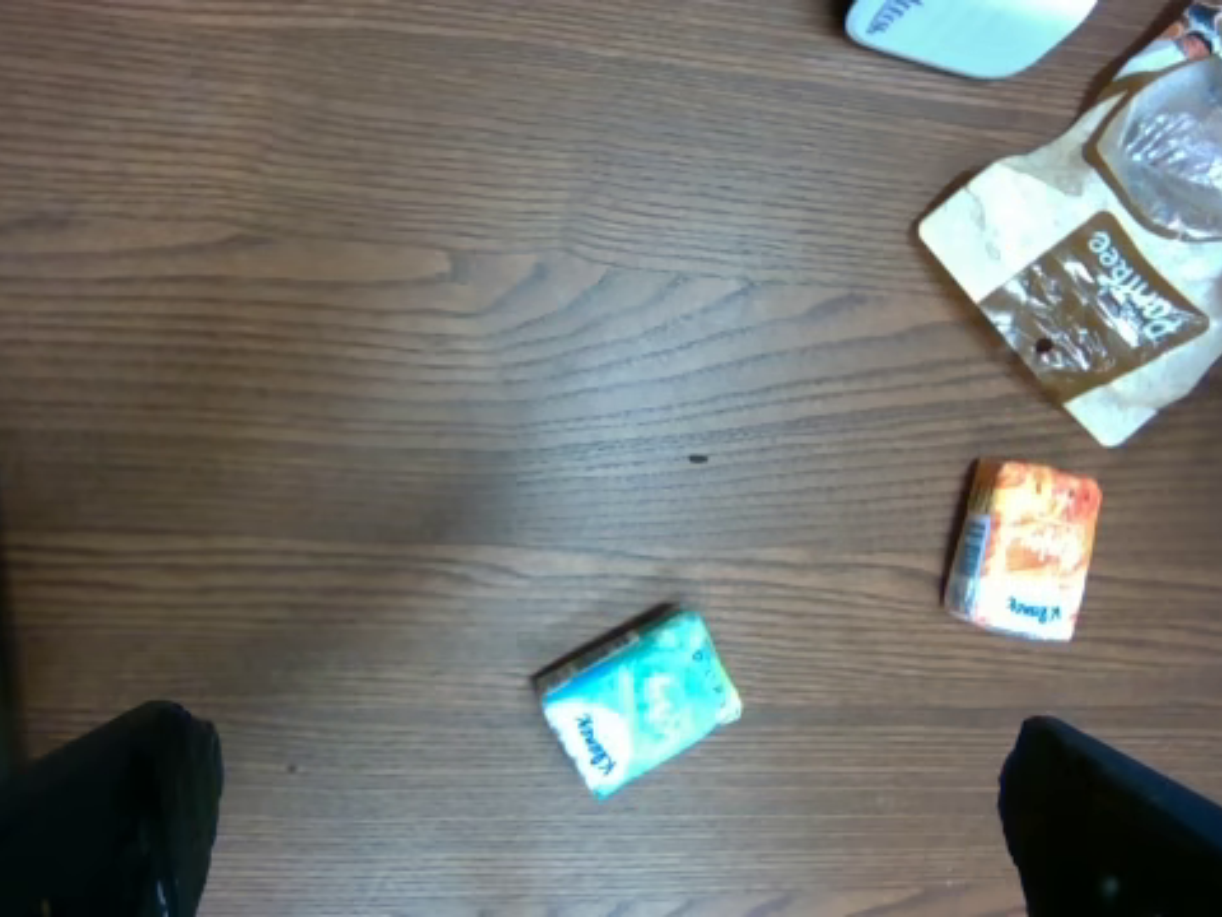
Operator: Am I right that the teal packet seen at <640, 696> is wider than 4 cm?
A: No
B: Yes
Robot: B
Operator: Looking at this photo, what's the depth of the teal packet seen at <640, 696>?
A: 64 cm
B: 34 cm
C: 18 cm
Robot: B
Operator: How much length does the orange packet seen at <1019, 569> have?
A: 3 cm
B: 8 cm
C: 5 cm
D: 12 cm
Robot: B
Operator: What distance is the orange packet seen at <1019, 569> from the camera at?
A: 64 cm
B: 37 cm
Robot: B
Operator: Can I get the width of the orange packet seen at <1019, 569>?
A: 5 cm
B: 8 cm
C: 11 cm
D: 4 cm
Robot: A
